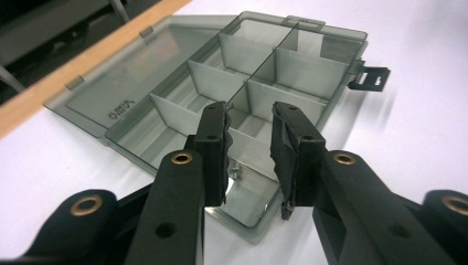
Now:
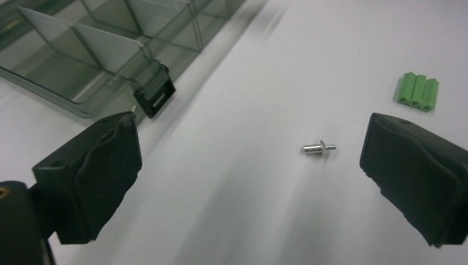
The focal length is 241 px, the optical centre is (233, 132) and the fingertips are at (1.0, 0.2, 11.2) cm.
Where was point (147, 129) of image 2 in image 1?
[279, 230]
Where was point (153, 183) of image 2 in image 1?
out of view
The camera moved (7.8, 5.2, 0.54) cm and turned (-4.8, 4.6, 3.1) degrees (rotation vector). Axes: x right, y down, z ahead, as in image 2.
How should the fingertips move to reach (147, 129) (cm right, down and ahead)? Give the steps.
In image 1: (279, 230)
Lens distortion: small
Without the rotation = (279, 230) rotated by (4.8, -4.6, -3.1) degrees = (263, 204)
Shift in x = 263 − 147 = 116 px
Pixels from centre = 263 − 233 = 30 px
Depth = (focal length × move right − pixels from centre × move ahead) ÷ shift = (241 × 7.8 − 30 × 0.54) ÷ 116 = (1879.8 − 16.2) ÷ 116 = 1863.6 ÷ 116 = 16.1 cm
Right of the camera = (x − centre x) × depth ÷ focal length = (147 − 233) × 16.1 ÷ 241 = -5.7 cm
Down from the camera = (y − centre y) × depth ÷ focal length = (129 − 132) × 16.1 ÷ 241 = -0.2 cm
Offset = (right, down, depth) − fingertips = (-5.7, -0.2, 16.1) − (1.0, 0.2, 11.2) = (-6.7, -0.4, 4.9) cm
Would closing now pinch that exact spot? no
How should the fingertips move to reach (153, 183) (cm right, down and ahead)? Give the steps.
In image 1: out of view, so can't triangulate
Depth ≈ 13.7 cm
Right of the camera = (x − centre x) × depth ÷ focal length = (153 − 233) × 13.7 ÷ 241 = -4.5 cm
Down from the camera = (y − centre y) × depth ÷ focal length = (183 − 132) × 13.7 ÷ 241 = 2.9 cm
Offset = (right, down, depth) − fingertips = (-4.5, 2.9, 13.7) − (1.0, 0.2, 11.2) = (-5.5, 2.7, 2.5) cm
Would closing now pinch that exact spot? no
